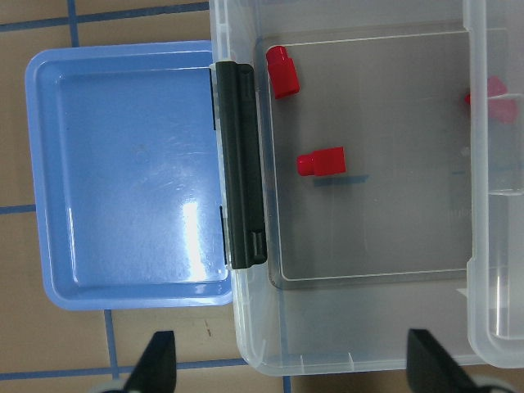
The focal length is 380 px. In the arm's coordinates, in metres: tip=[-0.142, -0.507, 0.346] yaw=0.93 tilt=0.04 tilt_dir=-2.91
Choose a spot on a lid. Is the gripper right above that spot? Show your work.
Lid: at (124, 157)
Going straight down, the gripper lands at: (281, 220)
Error right in the image ≈ -0.209 m
Error up in the image ≈ 0.085 m
Image right, in the arm's axes = (cos(yaw), sin(yaw)) = (cos(0.93), sin(0.93)) = (0.598, 0.802)
Image up, in the arm's axes = (-sin(yaw), cos(yaw)) = (-0.802, 0.598)
Move = error right * image right + error up * image up = -0.209 * (0.598, 0.802) + 0.085 * (-0.802, 0.598) = (-0.193, -0.117) m
Target = tip + move = (-0.142, -0.507) + (-0.193, -0.117) = (-0.335, -0.624) m
Distance to move = sqrt((-0.193)^2 + (-0.117)^2) = 0.226 m
Lined up (within 0.02 m)? 0.226 >= 0.02, so no
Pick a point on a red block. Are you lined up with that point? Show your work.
Red block: at (281, 65)
Going straight down, the gripper lands at: (281, 220)
Error right in the image ≈ 0.000 m
Error up in the image ≈ 0.192 m
Image right, in the arm's axes = (cos(yaw), sin(yaw)) = (cos(0.93), sin(0.93)) = (0.598, 0.802)
Image up, in the arm's axes = (-sin(yaw), cos(yaw)) = (-0.802, 0.598)
Move = error right * image right + error up * image up = 0.000 * (0.598, 0.802) + 0.192 * (-0.802, 0.598) = (-0.154, 0.115) m
Target = tip + move = (-0.142, -0.507) + (-0.154, 0.115) = (-0.296, -0.392) m
Distance to move = sqrt((-0.154)^2 + 0.115^2) = 0.192 m
Lined up (within 0.02 m)? 0.192 >= 0.02, so no
